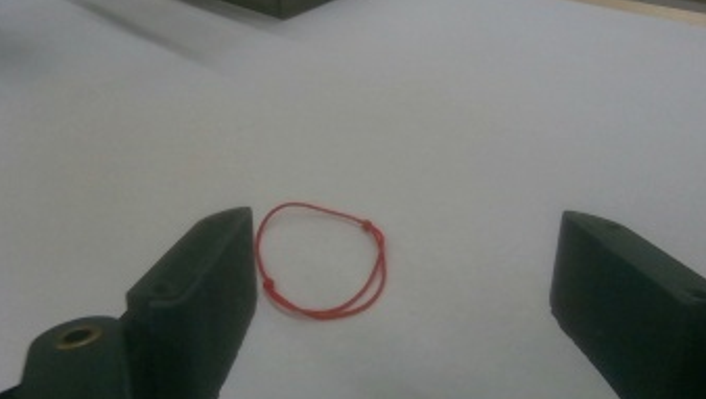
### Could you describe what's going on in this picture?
A thin red cord tied into a loop lies on a plain white surface, between the two dark jaws of a gripper. The bottom of a dark object shows at the top edge, and there is a strip of light tan in the top right corner.

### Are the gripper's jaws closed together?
No, they are open with a gap between them.

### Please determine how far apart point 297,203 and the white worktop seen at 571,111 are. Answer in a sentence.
The estimated distance from the white worktop seen at 571,111 to point 297,203 is 171 millimetres.

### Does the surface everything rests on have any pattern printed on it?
No, it looks plain, with only some soft shading and shadows.

